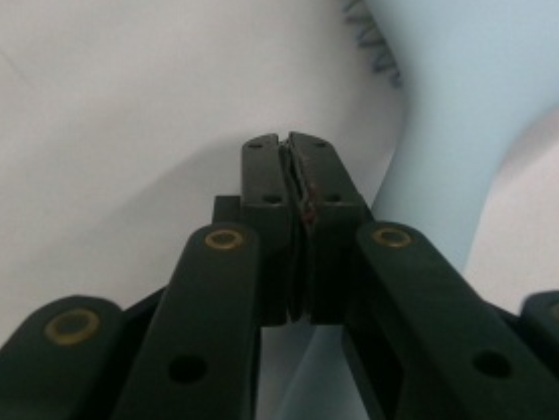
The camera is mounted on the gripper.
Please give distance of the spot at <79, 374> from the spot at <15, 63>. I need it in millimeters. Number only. 87
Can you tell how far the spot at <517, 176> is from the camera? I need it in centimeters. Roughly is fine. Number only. 12
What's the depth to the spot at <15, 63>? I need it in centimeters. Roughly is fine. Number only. 10
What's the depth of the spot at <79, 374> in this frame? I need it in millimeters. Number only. 47
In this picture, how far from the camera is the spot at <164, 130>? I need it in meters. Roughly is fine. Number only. 0.11
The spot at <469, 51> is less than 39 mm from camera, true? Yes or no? no
